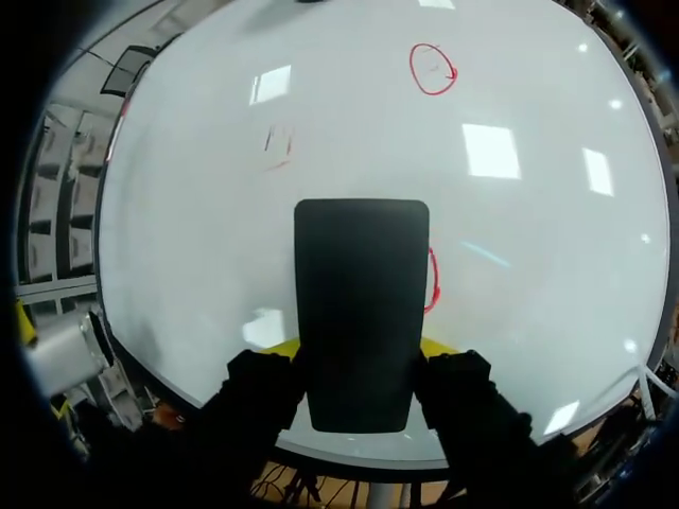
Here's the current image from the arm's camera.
What is the distance between the camera and the surface at (x=380, y=215)?
Answer: Approximately 3.0 inches.
Give me the depth of the surface at (x=382, y=90).
Answer: Roughly 4.2 inches from the viewpoint.
From the viewpoint of this shot, is the surface at (x=539, y=298) under 2 inches away? (Y/N)
Answer: N
Is the surface at (x=501, y=273) more distant from the camera than 1.6 inches? (Y/N)
Answer: Y
Depth of the surface at (x=208, y=124) from the viewer?
Answer: That's 5.1 inches.
is the surface at (x=175, y=293) more distant from the lens than the surface at (x=397, y=444)
(Y/N)
Answer: Y
